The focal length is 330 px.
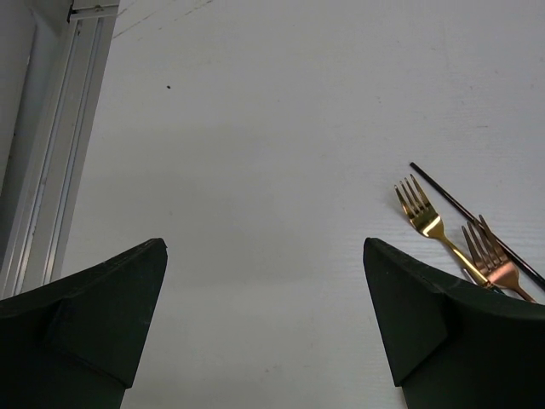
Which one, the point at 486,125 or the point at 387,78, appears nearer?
the point at 486,125

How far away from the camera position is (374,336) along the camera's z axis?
0.26 meters

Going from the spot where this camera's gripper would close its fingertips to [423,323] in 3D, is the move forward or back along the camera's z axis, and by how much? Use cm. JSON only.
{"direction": "back", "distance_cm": 5.9}

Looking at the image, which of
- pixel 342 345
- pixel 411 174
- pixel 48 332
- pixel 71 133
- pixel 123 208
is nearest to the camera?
pixel 48 332

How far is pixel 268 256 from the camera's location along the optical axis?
0.963 feet

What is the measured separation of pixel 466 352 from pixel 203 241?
0.26 metres

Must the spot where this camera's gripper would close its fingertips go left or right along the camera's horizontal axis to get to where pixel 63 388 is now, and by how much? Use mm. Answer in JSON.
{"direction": "left", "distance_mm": 45}

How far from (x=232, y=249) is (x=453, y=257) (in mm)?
188

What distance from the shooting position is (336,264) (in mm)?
285

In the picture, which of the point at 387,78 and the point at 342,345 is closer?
the point at 342,345

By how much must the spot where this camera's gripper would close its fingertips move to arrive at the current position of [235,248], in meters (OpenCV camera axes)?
(-0.029, 0.019, 0.149)

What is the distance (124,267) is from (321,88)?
29.0 cm

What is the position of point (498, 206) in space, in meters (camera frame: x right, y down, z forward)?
(0.193, -0.002, 0.285)

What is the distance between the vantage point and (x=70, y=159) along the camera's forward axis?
375 millimetres

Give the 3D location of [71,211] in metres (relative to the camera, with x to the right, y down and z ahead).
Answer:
(-0.215, 0.003, 0.349)

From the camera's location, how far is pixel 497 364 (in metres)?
0.06

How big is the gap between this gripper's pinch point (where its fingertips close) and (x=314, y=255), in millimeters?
147

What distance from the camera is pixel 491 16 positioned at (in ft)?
1.14

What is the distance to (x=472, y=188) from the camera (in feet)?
0.96

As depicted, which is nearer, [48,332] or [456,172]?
[48,332]

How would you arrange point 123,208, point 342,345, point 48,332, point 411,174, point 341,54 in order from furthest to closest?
point 341,54
point 123,208
point 411,174
point 342,345
point 48,332

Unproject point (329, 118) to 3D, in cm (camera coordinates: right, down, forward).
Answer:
(5.4, -9.1, 33.1)

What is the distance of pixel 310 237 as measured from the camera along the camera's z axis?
11.61 inches

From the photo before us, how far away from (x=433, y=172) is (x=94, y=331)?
29.4 centimetres

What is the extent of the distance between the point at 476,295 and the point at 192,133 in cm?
31.0

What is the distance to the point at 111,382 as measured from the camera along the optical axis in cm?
10.2

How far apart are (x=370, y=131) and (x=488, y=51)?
0.15 meters
